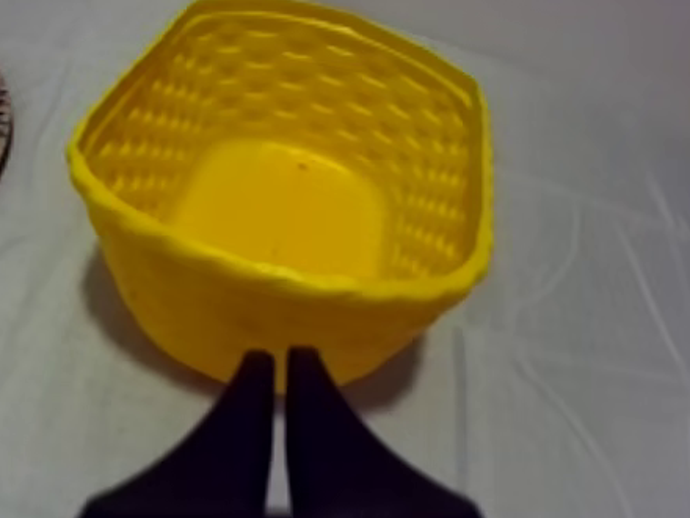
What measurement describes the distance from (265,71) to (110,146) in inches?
5.65

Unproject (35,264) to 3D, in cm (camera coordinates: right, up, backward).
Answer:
(-16.5, -0.3, -29.7)

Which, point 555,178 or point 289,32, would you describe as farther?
point 555,178

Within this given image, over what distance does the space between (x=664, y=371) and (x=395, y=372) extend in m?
0.205

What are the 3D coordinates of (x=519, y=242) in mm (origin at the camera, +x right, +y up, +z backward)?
(124, 12, -422)

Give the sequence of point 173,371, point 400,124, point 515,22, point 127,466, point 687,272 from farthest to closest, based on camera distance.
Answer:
1. point 515,22
2. point 687,272
3. point 400,124
4. point 173,371
5. point 127,466

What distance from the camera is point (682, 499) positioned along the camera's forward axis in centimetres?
31.1

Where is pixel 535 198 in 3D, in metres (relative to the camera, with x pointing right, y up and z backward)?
(0.151, 0.047, -0.464)

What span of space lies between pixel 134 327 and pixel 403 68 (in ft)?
0.729

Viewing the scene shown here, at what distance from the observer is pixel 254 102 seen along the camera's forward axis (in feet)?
1.266

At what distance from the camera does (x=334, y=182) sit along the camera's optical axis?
0.401 metres

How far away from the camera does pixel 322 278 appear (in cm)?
21.2

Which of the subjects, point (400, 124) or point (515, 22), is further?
point (515, 22)

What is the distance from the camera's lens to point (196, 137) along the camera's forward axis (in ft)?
1.183

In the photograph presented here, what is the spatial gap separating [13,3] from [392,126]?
374 mm

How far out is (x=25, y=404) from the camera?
246mm

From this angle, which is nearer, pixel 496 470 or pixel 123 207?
pixel 123 207

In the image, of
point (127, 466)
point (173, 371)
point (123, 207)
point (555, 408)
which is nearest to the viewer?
point (123, 207)

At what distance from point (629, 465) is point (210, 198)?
29.8 centimetres

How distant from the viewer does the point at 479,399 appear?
32.3cm

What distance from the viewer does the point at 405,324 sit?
23.6cm

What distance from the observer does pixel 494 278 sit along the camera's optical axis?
1.281 ft

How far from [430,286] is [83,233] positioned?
204 mm
